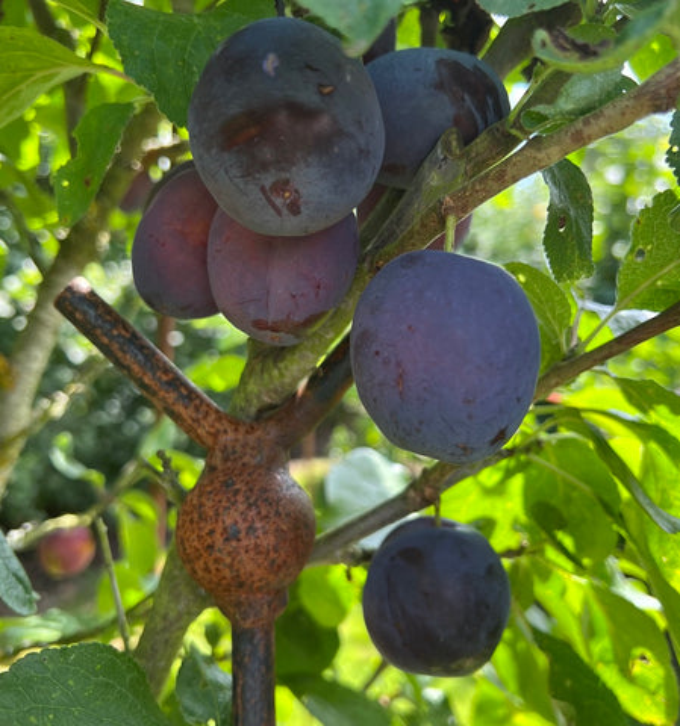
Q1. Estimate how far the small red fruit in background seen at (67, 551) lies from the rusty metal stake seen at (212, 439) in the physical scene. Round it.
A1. About 0.73 m apart.

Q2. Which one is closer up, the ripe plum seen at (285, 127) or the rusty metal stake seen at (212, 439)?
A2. The nearer one is the ripe plum.

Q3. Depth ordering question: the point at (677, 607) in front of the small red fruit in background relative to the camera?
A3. yes

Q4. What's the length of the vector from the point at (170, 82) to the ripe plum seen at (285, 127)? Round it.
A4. Best guess: 0.05 m.

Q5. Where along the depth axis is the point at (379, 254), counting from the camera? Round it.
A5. Its depth is about 0.31 m.

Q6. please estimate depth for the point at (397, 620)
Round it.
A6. I'd estimate 0.38 m.

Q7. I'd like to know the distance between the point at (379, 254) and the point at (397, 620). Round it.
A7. roughly 0.12 m

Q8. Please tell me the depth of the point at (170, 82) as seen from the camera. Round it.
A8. 0.32 m.

